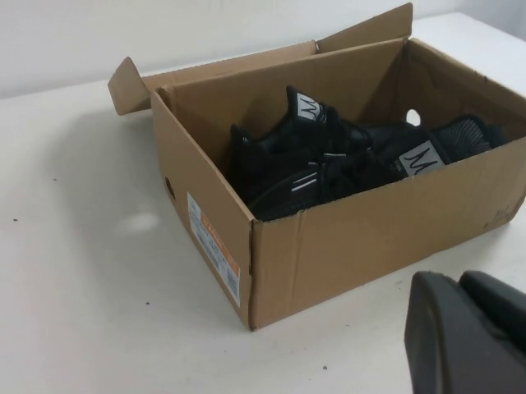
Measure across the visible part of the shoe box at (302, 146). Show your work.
True size ~ 33.4 cm
Opposite edges: (173, 202), (477, 73)
Size in the image = sqrt((477 - 173)**2 + (202 - 73)**2) = 330 px
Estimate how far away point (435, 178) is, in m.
0.396
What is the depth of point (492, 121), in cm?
50.7
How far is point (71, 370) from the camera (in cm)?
38.6
